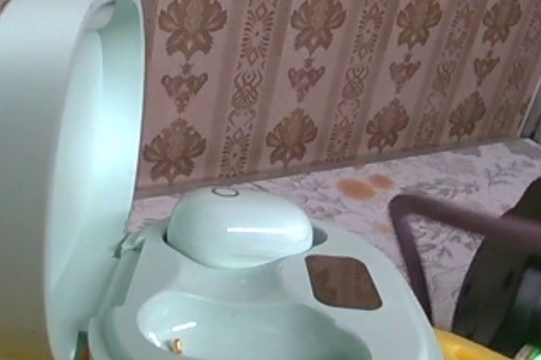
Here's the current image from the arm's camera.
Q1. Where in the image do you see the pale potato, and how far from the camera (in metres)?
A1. Not in the image.

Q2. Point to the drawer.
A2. Drawer not found.

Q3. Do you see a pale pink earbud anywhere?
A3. No.

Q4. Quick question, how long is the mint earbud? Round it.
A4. 0.02 metres.

